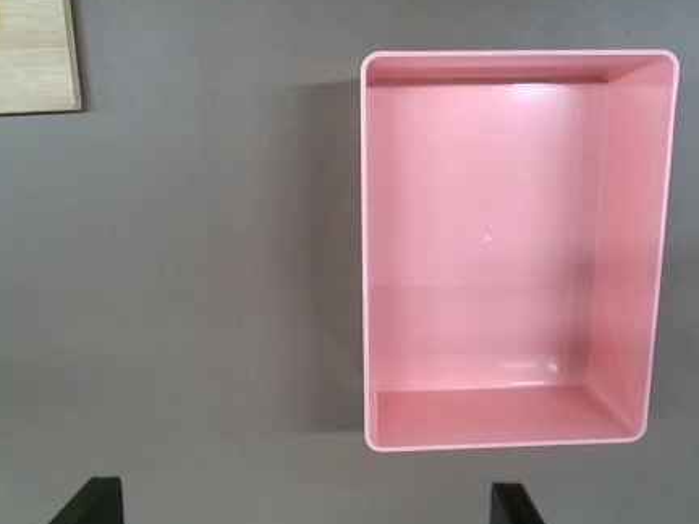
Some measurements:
Prompt: How far do you reckon point column 157, row 266 is from the bin @ column 520, row 253? Report lengths in m.
Response: 0.342

Prompt: Report the depth value at point column 65, row 277. Report lengths in m.
Response: 0.585

Prompt: Tell me the distance between the camera and the bin @ column 520, row 253. Report lengths in m.
Response: 0.596

